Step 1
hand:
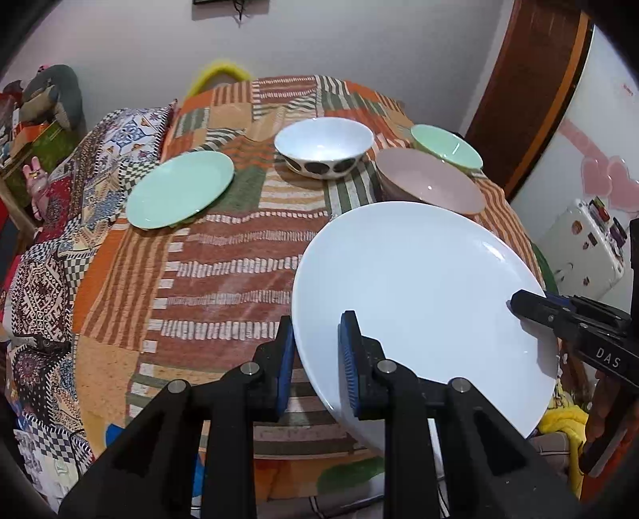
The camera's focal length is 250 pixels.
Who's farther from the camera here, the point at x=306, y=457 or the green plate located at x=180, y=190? The green plate located at x=180, y=190
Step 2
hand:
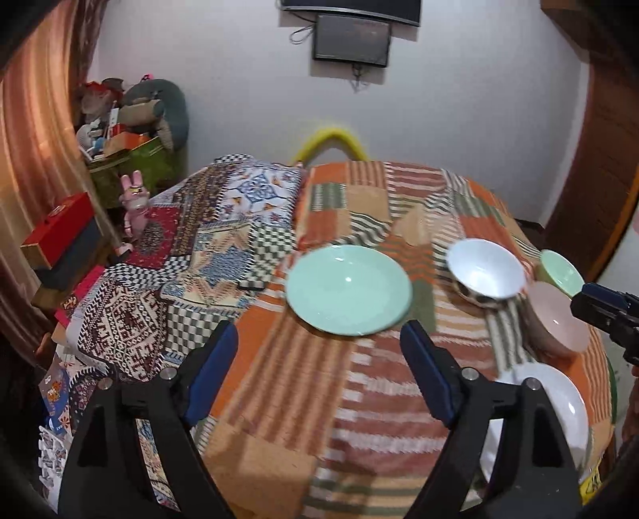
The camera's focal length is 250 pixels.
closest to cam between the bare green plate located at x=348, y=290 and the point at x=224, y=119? The bare green plate located at x=348, y=290
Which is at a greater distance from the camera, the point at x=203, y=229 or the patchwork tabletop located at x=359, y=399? The point at x=203, y=229
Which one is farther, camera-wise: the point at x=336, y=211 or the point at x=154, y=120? The point at x=154, y=120
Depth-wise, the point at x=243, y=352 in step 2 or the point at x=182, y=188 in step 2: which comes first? The point at x=243, y=352 in step 2
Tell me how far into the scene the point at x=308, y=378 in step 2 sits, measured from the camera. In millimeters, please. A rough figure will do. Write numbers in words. Two hundred sixty millimetres
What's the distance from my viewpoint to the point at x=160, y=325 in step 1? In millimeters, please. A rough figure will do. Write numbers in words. One hundred ninety-eight millimetres
